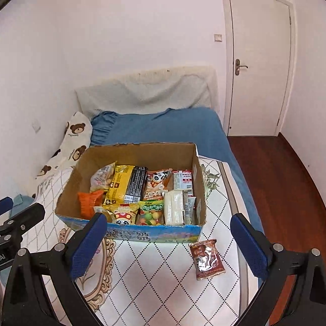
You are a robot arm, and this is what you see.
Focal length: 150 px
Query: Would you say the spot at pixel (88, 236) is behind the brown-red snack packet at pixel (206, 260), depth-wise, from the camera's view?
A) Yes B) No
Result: B
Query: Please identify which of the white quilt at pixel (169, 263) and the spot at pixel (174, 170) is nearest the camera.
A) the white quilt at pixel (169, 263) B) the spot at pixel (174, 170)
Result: A
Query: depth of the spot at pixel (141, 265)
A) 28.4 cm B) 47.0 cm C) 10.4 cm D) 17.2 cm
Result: A
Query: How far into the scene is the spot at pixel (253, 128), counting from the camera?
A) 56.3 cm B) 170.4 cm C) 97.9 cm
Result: B
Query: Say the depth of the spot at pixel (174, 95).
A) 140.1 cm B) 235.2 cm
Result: A
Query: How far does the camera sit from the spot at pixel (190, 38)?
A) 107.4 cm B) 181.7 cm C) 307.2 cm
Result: A
